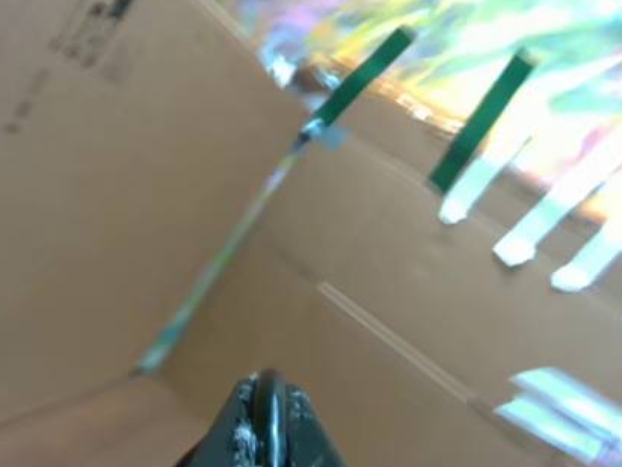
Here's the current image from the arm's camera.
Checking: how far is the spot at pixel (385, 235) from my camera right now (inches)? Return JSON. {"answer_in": 41.7}
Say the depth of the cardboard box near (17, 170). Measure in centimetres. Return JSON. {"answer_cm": 51.8}
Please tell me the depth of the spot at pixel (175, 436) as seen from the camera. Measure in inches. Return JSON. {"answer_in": 41.4}
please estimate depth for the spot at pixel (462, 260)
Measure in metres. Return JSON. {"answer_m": 1.014}
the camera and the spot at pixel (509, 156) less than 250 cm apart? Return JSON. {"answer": true}
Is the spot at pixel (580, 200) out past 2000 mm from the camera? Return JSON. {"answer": false}
